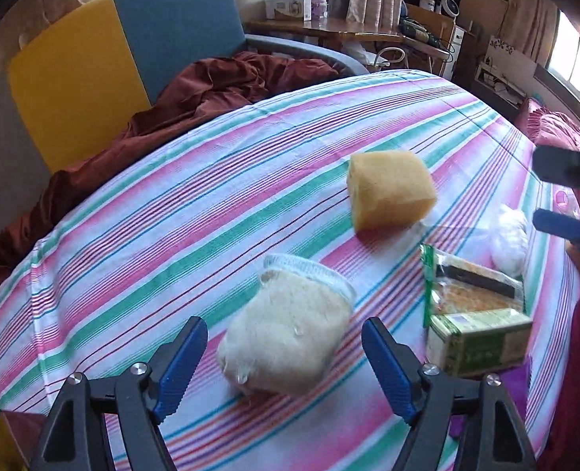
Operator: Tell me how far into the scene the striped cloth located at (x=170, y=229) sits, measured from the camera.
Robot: 180 mm, roughly.
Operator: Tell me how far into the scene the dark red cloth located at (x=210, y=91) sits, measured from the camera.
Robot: 362 mm, roughly.
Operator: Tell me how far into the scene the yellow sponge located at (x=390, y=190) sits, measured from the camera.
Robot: 160 mm, roughly.
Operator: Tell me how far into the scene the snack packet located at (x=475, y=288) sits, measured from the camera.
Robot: 128 mm, roughly.
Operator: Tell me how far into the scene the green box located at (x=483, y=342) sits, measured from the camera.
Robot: 91 mm, roughly.
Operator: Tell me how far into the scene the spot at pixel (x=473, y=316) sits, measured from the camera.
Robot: 113 mm, roughly.
